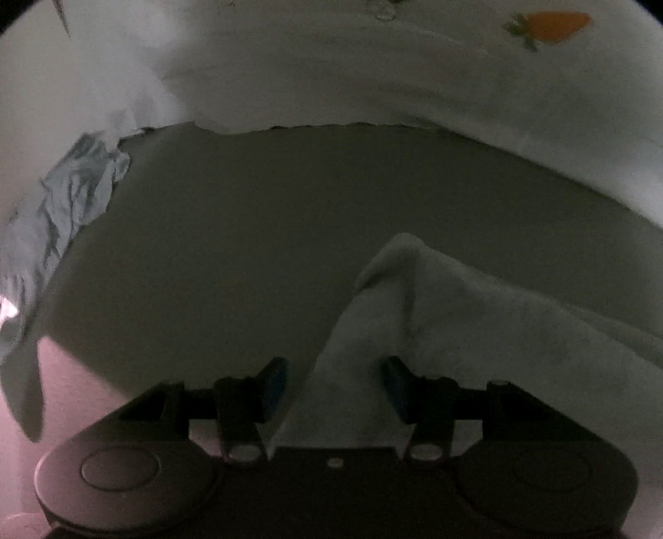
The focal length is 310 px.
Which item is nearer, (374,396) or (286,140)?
(374,396)

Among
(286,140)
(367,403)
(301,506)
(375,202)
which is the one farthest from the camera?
(286,140)

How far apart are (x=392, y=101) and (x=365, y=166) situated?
69mm

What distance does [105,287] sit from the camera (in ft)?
0.778

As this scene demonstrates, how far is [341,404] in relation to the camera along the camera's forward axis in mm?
143

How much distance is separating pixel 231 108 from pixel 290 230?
222 millimetres

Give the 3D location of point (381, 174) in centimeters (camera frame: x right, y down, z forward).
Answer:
(3.9, -10.1, 26.9)

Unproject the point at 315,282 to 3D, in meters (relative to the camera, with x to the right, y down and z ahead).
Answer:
(-0.015, -0.001, 0.206)

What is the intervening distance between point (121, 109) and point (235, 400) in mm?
564

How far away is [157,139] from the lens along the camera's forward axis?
40.1 cm

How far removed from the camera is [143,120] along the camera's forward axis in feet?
1.270

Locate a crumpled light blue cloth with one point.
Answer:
(79, 181)

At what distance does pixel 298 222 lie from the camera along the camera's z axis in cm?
24.3

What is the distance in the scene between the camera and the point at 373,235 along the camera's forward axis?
0.733ft

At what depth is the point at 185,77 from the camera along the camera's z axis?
314 millimetres

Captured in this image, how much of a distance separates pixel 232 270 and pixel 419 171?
0.611 feet

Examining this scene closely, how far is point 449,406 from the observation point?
76 mm

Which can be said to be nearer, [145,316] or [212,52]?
[145,316]
